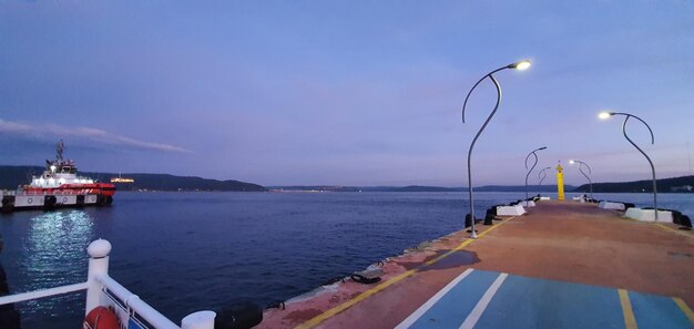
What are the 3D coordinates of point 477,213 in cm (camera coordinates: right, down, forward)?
(2598, 973, 6328)

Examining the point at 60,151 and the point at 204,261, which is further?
the point at 60,151

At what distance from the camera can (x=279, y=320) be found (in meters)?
5.25

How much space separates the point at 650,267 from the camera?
8.72 meters

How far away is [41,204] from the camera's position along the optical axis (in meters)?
61.0

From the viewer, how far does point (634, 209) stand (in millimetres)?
21000

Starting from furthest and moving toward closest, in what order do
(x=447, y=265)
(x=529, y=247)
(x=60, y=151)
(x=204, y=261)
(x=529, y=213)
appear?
(x=60, y=151)
(x=529, y=213)
(x=204, y=261)
(x=529, y=247)
(x=447, y=265)

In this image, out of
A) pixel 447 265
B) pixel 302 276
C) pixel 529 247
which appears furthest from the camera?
pixel 302 276

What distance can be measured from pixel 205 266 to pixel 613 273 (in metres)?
19.7

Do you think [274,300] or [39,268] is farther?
[39,268]

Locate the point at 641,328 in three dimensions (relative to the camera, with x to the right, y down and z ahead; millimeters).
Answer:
(4678, 2608, 5043)

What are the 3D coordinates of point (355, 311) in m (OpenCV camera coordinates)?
(0.15, 2.63, 5.65)

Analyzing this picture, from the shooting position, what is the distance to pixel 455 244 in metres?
12.1

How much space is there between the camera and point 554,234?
48.6 ft

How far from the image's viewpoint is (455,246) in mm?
11688

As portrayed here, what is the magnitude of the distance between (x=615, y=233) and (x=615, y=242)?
2.99 meters

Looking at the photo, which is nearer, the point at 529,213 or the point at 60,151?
the point at 529,213

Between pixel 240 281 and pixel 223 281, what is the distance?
89 cm

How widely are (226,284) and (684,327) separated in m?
16.2

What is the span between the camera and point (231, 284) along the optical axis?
1595 centimetres

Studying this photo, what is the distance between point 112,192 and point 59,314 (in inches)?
3066

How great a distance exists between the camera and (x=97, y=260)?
3.88m

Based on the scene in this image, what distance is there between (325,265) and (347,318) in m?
15.0
